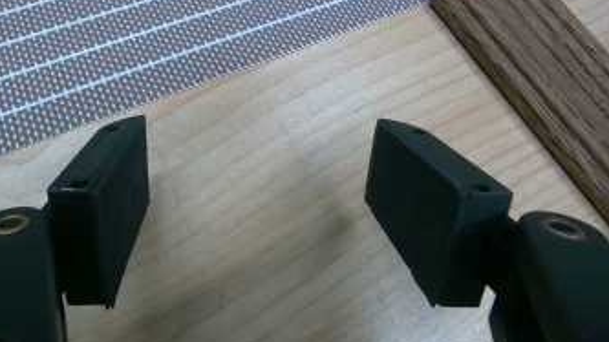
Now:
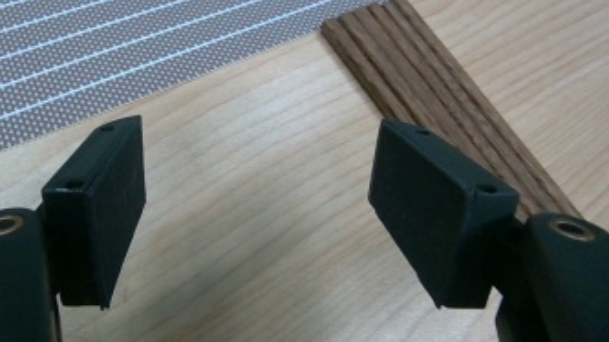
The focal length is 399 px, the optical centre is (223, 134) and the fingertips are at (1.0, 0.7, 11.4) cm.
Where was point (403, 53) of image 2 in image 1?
[532, 31]
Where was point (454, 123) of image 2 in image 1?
[601, 115]
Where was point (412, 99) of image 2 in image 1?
[547, 85]
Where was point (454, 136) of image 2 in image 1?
[600, 129]
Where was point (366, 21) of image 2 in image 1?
out of view
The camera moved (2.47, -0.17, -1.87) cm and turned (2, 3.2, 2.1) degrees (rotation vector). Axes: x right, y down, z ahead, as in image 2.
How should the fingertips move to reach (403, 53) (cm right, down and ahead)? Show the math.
Same point in image 1: (532, 31)
Lens distortion: small
Corrected for the turn = (532, 31) rotated by (-2, -3.2, -2.1) degrees = (492, 39)
Shift in x = 492 − 403 = 89 px
Pixels from centre = 492 − 223 = 269 px
Depth = (focal length × move right − pixels from centre × move ahead) / shift = (399 × 2.47 − 269 × (-1.87)) / 89 = (985.53 − (-503.03)) / 89 = 1488.56 / 89 = 16.7 cm
Right of the camera = (x − centre x) × depth / focal length = (403 − 223) × 16.7 / 399 = 7.5 cm
Down from the camera = (y − centre y) × depth / focal length = (53 − 134) × 16.7 / 399 = -3.4 cm
Offset = (right, down, depth) − fingertips = (7.5, -3.4, 16.7) − (1.0, 0.7, 11.4) = (6.5, -4.1, 5.3) cm
Between the fingers? no
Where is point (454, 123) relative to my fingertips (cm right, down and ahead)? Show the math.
Same point in image 1: (601, 115)
Lens distortion: small
Corrected for the turn = (601, 115) rotated by (-2, -3.2, -2.1) degrees = (560, 117)
Shift in x = 560 − 454 = 106 px
Pixels from centre = 560 − 223 = 337 px
Depth = (focal length × move right − pixels from centre × move ahead) / shift = (399 × 2.47 − 337 × (-1.87)) / 106 = (985.53 − (-630.19)) / 106 = 1615.72 / 106 = 15.2 cm
Right of the camera = (x − centre x) × depth / focal length = (454 − 223) × 15.2 / 399 = 8.8 cm
Down from the camera = (y − centre y) × depth / focal length = (123 − 134) × 15.2 / 399 = -0.4 cm
Offset = (right, down, depth) − fingertips = (8.8, -0.4, 15.2) − (1.0, 0.7, 11.4) = (7.8, -1.1, 3.8) cm
Between the fingers? no
